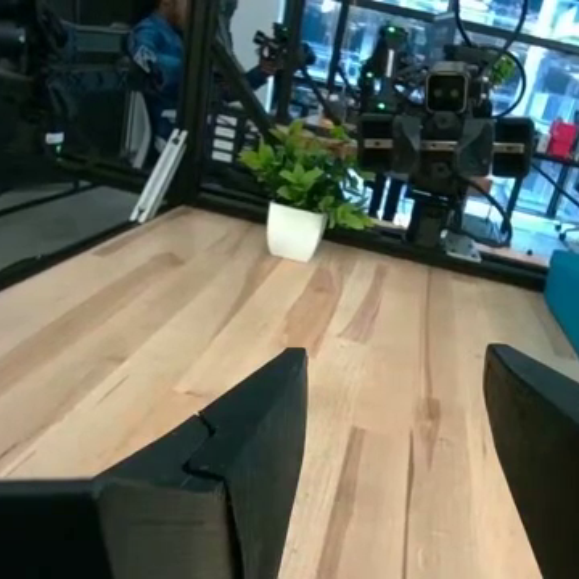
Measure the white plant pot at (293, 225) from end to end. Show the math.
Real size ≈ 6.6 cm
Endpoints: (267, 227), (319, 240)
Apparent size = √((319 − 267)² + (240 − 227)²) = 54 px
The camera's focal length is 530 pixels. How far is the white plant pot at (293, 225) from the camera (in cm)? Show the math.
Depth = focal length × real size ÷ apparent size = 530 × 6.6 ÷ 54 = 64.8 cm
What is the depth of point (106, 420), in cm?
33.3
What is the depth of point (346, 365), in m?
0.458
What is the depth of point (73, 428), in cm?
32.1
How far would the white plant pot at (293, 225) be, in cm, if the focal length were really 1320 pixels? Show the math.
Depth = focal length × real size ÷ apparent size = 1320 × 6.6 ÷ 54 = 161.3 cm
